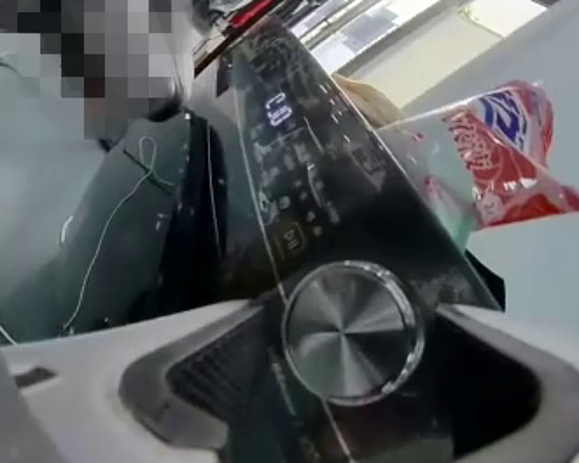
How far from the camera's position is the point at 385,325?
98 millimetres

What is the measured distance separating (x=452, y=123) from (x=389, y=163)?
0.132 metres

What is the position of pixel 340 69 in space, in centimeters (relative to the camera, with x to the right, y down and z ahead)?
(36.0, -127.7, 179.1)

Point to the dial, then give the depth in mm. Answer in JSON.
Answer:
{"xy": [352, 336], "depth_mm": 103}

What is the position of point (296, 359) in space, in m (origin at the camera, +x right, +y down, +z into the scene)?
(0.002, 0.055, 0.113)

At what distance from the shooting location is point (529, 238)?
610mm

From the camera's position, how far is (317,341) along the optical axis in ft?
0.360

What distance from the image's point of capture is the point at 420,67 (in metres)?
1.382

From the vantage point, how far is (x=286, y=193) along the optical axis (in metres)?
0.187

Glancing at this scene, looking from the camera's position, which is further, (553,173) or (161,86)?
(553,173)

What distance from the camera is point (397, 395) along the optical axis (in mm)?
97

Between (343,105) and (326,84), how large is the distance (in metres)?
0.036

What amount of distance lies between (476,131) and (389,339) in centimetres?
21.8

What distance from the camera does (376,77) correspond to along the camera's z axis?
1.613m

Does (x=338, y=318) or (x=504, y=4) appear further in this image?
(x=504, y=4)

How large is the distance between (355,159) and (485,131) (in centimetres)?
15.3

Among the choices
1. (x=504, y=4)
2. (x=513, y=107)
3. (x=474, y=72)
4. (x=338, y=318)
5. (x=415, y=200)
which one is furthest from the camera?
(x=504, y=4)

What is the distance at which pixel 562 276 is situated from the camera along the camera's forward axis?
1.725 feet
